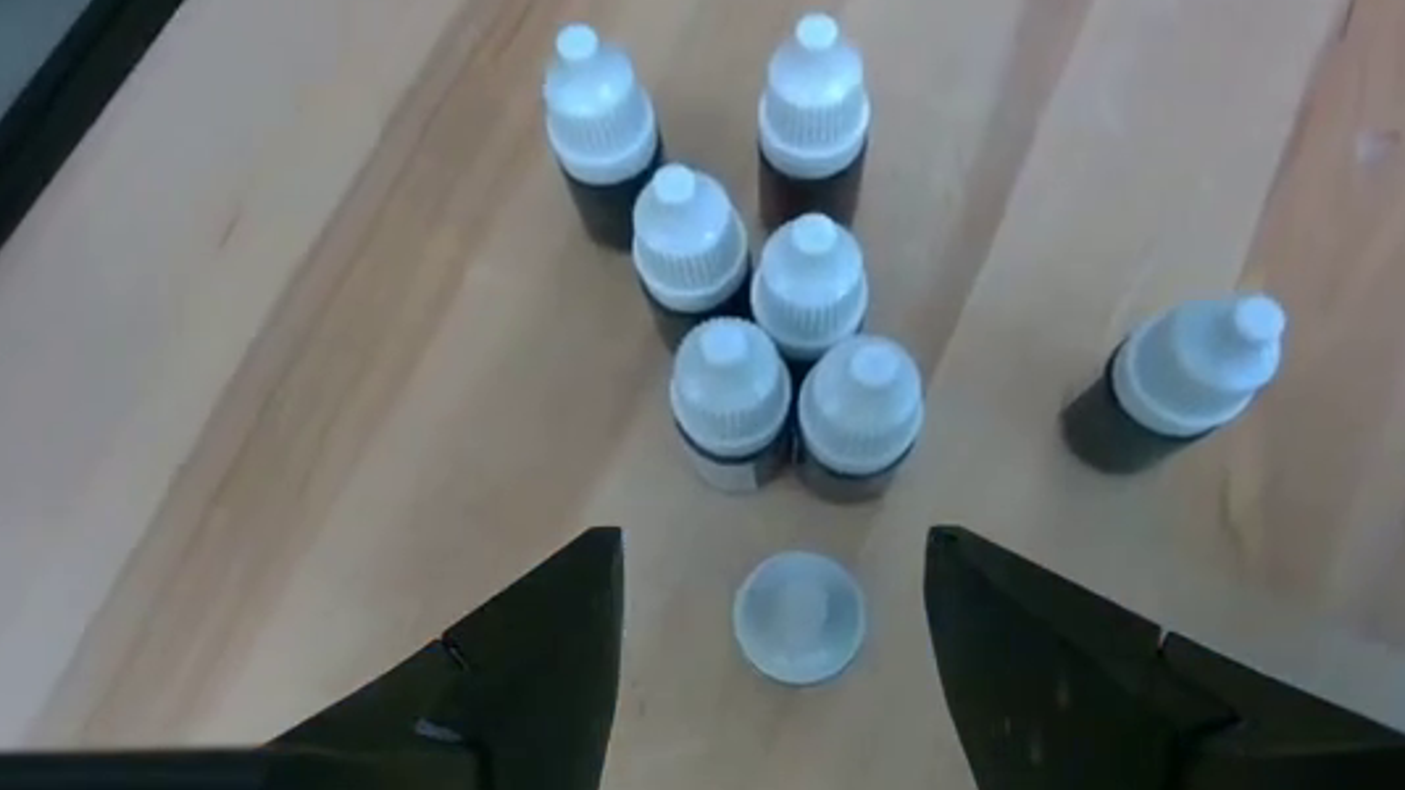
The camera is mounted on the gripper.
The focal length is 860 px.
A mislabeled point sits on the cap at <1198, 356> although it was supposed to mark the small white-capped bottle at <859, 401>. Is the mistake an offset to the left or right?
right
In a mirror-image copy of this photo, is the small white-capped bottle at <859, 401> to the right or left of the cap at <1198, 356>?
right
